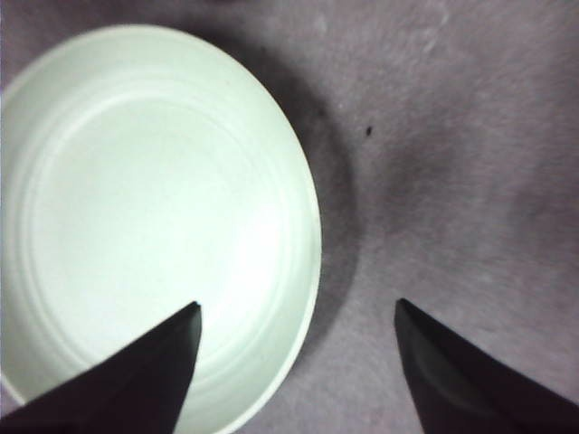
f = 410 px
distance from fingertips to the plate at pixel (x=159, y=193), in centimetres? 12.1
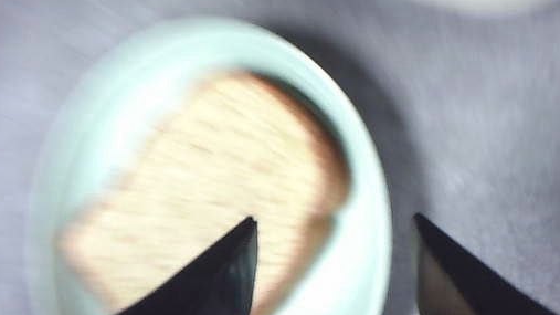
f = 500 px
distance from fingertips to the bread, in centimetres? 12.6
